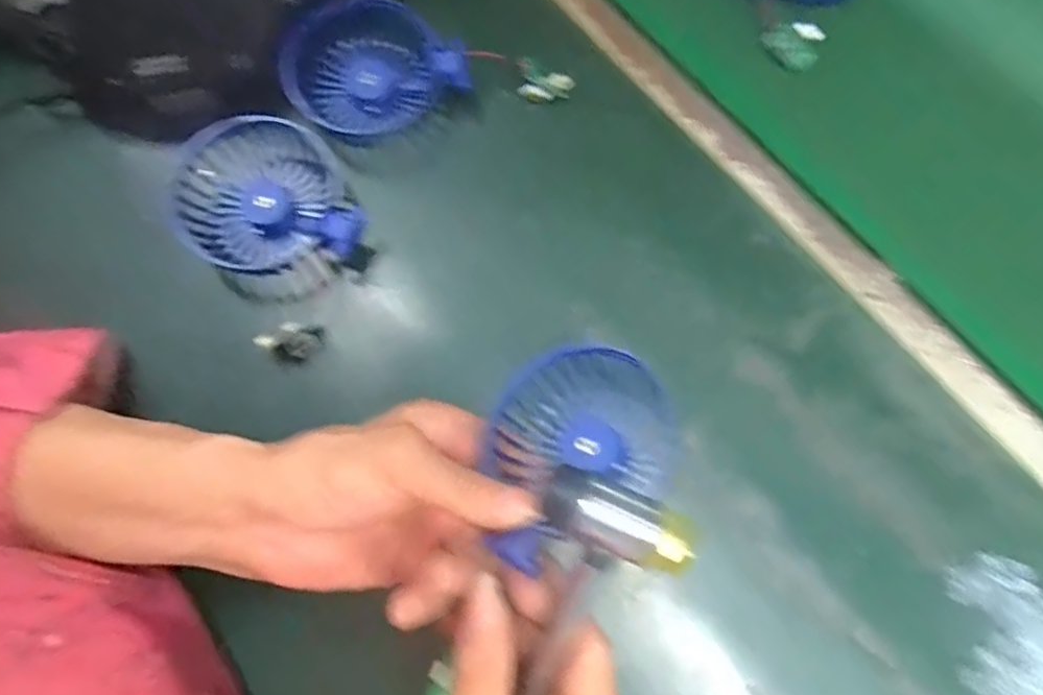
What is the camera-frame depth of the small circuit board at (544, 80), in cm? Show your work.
Edge pixels: (515, 65), (573, 89)
Real size across the line of sight: about 3.9 cm
Apparent size = sqrt((573 - 515)^2 + (89 - 65)^2) = 63 px
Focal length: about 670 px
Depth = focal length * real size / apparent size = 670 * 3.9 / 63 = 41.5 cm
